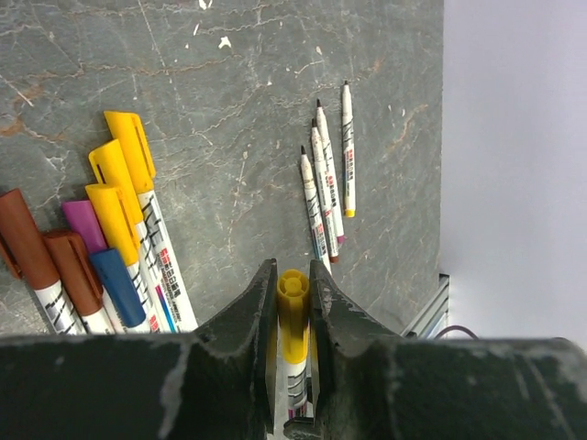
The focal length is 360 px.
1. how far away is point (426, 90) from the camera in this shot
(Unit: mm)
Approximately 549 millimeters.
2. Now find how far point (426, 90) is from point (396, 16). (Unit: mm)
Approximately 143 millimeters.
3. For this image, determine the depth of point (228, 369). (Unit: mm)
Approximately 44 millimeters.
